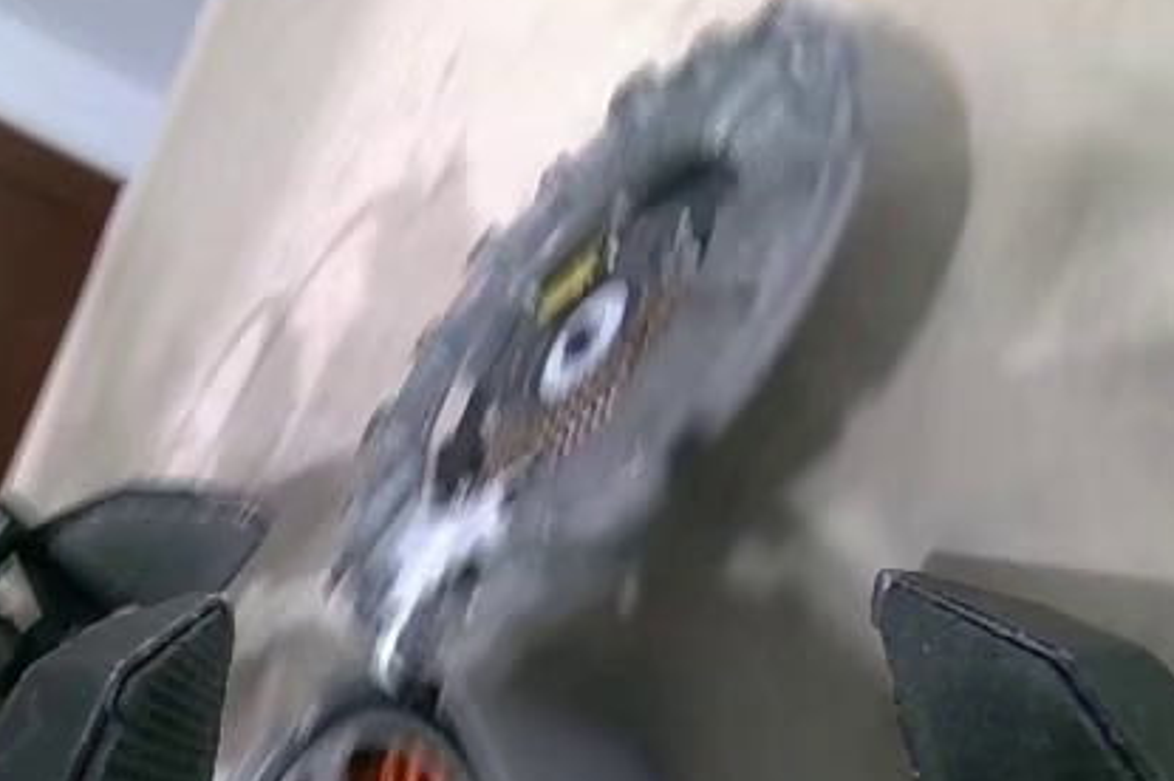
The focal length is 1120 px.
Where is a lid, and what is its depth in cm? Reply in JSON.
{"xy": [615, 326], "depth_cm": 13.6}
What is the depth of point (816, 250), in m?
0.108
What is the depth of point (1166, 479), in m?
0.093
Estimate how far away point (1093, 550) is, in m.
0.096
